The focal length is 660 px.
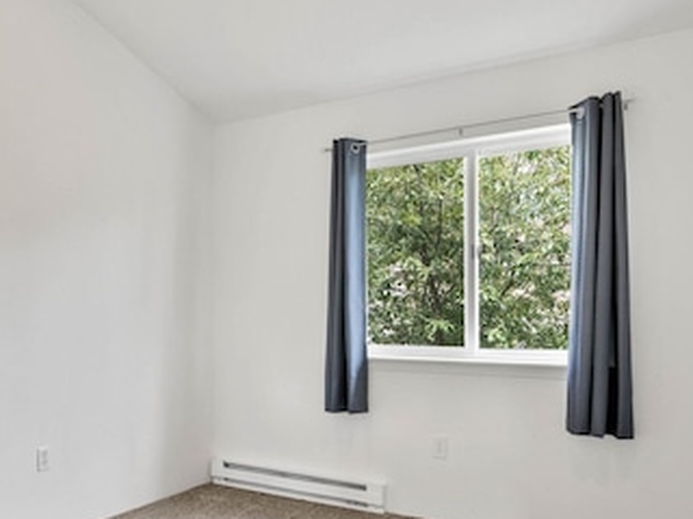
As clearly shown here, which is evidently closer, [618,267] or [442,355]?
[618,267]

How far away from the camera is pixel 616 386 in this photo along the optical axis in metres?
2.97

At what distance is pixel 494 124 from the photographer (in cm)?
341

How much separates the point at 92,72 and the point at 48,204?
76cm

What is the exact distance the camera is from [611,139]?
3073 mm

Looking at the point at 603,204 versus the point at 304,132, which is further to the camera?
the point at 304,132

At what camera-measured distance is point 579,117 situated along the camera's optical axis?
3.17 metres

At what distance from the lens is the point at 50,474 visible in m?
2.89

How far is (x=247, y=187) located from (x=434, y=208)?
1.14 m

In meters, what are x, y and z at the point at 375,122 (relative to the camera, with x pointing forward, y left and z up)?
(3.75, -0.14, 0.73)

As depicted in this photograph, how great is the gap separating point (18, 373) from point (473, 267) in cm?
229

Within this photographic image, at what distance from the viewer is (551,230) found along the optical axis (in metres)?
3.39

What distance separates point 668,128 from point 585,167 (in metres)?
0.35

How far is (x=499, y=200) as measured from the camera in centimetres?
353

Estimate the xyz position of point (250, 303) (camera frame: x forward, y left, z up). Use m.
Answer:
(3.96, 0.59, -0.27)

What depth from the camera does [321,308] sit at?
12.3 feet

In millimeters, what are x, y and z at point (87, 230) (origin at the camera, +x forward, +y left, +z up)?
(3228, 1311, 148)

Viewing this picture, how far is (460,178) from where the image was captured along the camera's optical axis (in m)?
3.63

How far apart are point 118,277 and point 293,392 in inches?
47.0

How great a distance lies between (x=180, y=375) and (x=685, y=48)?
2.92m

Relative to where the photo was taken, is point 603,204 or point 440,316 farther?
point 440,316
